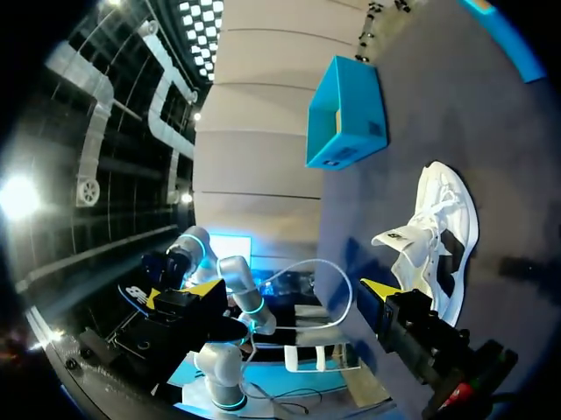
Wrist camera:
- front-most of the spot at 171,264, the shoe at 437,237: The shoe at 437,237.
- the spot at 380,139 distance from lens: 41 cm.
- depth to the spot at 285,296: 219 cm.
- the spot at 308,165 range from camera: 73 cm.
- the spot at 378,355/the spot at 344,332 farther from lens: The spot at 344,332.
- the shoe at 437,237 / the spot at 171,264 distance: 49 cm.
- depth at the spot at 345,222: 68 cm.
- Distance (the spot at 345,222, the spot at 285,296): 184 cm.
